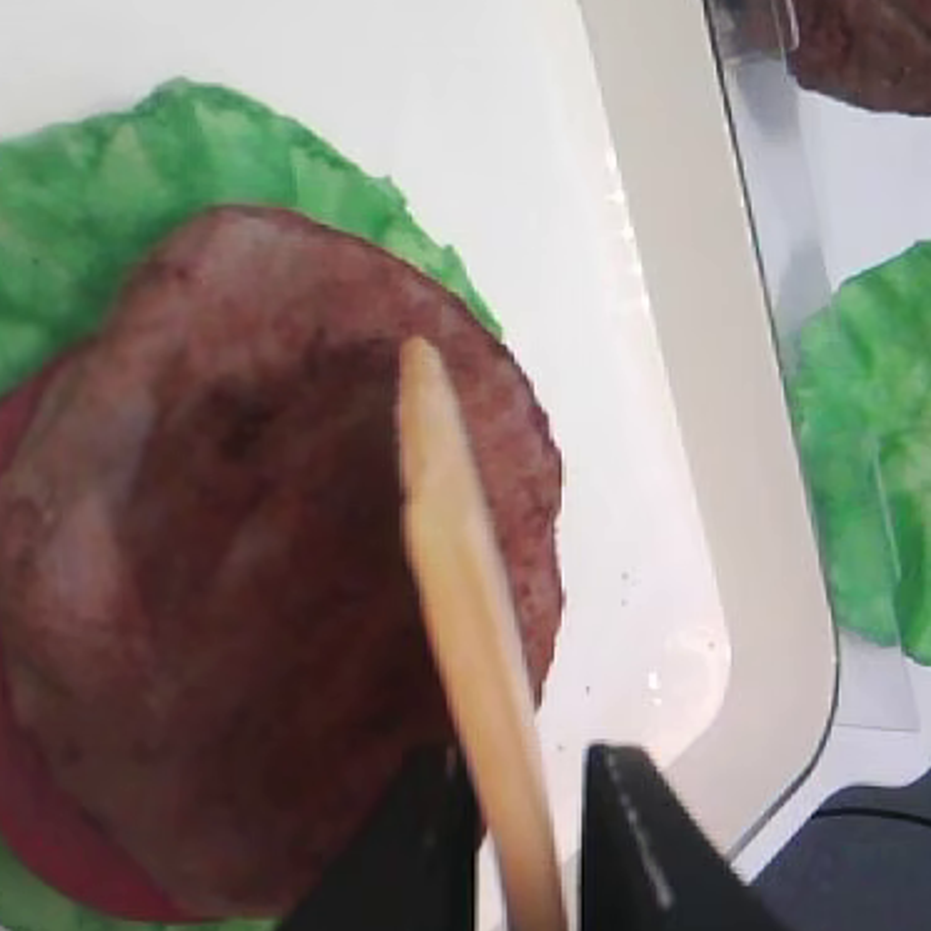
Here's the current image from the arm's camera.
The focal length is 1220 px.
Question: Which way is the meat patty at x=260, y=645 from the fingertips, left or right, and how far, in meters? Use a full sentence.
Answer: The lateral move that lines the hand up with the meat patty at x=260, y=645 is 0.032 meters to the left.

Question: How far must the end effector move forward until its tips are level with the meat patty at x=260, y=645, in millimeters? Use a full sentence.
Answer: Ignoring sideways offset, the meat patty at x=260, y=645 is ahead of the fingertips along the tool axis by 27 millimeters.

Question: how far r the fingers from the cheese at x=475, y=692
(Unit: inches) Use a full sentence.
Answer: The Euclidean distance from the gripper fingertips to the cheese at x=475, y=692 is 0.8 inches.

